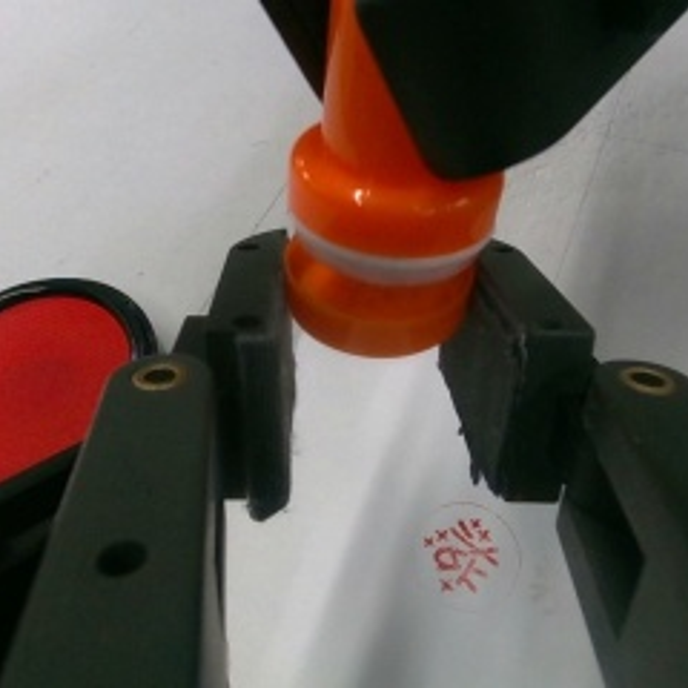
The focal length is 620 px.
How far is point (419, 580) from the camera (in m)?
0.14
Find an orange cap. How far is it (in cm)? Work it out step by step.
Position in the image: (391, 230)
Edge pixels: (293, 161), (493, 214)
Apparent span = √((493 − 293)² + (214 − 161)²) = 207 px
Actual span ≈ 2.8 cm
Distance = focal length × actual span / apparent span = 620 × 2.8 / 207 = 8.4 cm
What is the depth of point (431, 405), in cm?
15.9
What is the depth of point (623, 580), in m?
0.07
